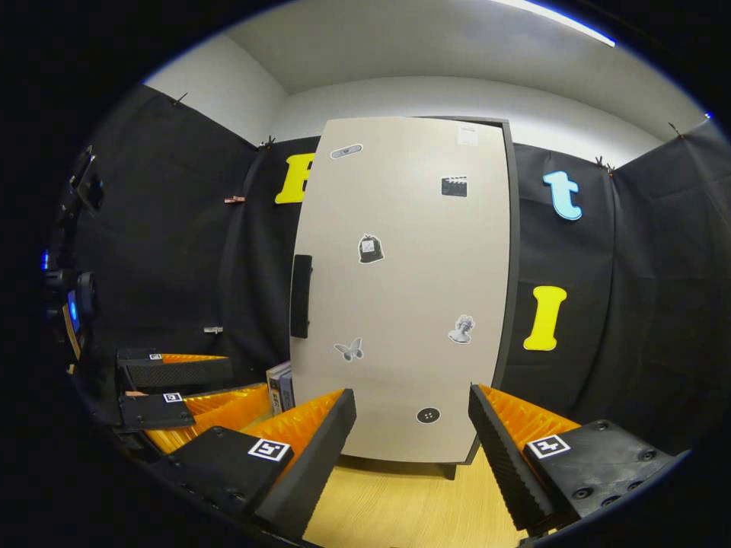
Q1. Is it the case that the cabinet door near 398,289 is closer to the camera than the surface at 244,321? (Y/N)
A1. Y

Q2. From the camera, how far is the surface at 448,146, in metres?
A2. 0.319 m

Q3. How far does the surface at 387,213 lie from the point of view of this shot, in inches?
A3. 13.0 in

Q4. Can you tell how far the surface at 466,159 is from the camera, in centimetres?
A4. 30.7 cm

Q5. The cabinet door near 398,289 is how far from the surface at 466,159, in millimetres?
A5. 243 mm

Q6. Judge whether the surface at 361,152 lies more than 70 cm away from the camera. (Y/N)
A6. N

